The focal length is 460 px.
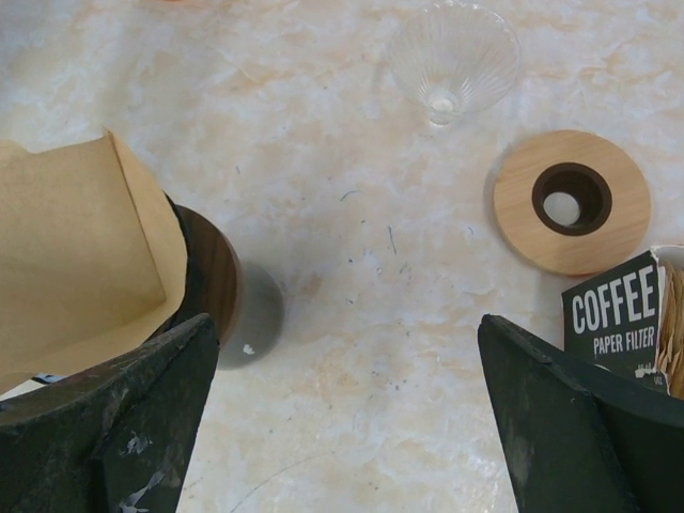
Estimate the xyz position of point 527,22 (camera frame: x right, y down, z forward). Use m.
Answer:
(0.174, -0.218, 0.423)

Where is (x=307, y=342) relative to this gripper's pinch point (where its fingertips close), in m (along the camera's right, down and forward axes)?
(-0.031, 0.048, 0.229)

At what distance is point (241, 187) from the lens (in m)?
0.416

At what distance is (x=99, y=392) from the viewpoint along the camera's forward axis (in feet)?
0.278

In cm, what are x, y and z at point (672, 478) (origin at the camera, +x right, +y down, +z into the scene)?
(4.4, 2.9, 5.8)

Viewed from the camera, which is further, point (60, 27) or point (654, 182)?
point (60, 27)

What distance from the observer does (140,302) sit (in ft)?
0.833

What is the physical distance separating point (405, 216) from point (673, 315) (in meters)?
0.208

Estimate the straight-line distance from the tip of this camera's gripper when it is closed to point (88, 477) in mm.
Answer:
85

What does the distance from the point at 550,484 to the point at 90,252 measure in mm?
218

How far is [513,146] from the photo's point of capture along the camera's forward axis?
39.6 cm

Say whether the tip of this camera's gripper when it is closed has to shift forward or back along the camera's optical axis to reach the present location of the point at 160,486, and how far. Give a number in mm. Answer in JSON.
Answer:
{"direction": "back", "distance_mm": 42}

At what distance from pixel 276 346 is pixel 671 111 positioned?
39.6 cm

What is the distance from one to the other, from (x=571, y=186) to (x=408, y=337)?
183mm

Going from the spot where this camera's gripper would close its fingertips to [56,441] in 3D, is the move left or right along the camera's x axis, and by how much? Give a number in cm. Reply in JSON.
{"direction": "left", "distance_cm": 4.5}

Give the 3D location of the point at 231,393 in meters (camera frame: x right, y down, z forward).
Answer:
(-0.089, 0.111, 0.375)

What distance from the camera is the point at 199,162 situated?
1.399ft

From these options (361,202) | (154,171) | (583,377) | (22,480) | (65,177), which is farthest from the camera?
(154,171)

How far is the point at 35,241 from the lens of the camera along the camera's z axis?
0.211 m

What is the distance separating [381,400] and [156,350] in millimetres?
277

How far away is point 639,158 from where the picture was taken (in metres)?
0.381

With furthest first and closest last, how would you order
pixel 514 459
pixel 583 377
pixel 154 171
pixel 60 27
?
1. pixel 60 27
2. pixel 154 171
3. pixel 514 459
4. pixel 583 377

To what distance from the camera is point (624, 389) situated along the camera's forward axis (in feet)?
0.279

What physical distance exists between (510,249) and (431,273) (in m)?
0.068

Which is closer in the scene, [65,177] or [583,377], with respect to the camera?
[583,377]

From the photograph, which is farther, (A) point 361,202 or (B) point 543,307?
(A) point 361,202

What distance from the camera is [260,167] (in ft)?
1.373
